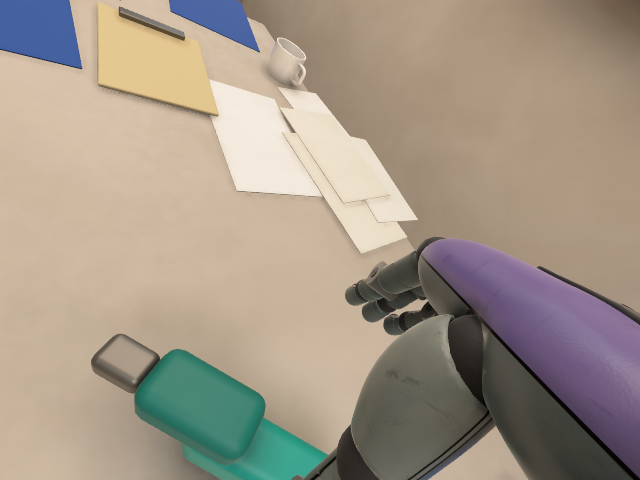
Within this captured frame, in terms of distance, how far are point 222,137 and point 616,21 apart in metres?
1.10

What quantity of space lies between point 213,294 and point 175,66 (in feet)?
1.85

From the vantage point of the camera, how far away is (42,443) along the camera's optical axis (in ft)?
0.92

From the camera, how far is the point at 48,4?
23.61 inches

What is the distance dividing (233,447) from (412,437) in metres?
0.24

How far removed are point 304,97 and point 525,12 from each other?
0.75 meters

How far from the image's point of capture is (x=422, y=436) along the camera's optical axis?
73 millimetres

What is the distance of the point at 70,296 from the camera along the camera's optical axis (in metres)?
0.35

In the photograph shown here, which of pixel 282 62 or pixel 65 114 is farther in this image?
pixel 282 62

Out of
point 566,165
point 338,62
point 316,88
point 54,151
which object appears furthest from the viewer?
point 316,88

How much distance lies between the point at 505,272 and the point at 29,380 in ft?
1.37

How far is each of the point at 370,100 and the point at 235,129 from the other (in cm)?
93.6

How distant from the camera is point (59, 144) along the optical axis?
0.45 m

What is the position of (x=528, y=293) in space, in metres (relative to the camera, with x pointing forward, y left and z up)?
(0.069, -0.047, -0.012)

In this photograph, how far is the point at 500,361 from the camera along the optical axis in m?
0.06

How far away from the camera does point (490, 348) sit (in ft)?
0.22

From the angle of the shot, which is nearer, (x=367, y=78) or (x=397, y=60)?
(x=397, y=60)

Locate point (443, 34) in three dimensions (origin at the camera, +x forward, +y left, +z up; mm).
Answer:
(1162, -469, 780)

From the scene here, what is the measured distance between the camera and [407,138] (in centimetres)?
131.9

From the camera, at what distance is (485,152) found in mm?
1109

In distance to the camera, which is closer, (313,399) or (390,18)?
(313,399)

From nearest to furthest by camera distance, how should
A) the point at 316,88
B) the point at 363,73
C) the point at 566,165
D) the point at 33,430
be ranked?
the point at 33,430
the point at 566,165
the point at 363,73
the point at 316,88

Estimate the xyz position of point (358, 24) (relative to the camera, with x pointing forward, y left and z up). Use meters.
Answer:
(1.423, -0.179, 1.002)
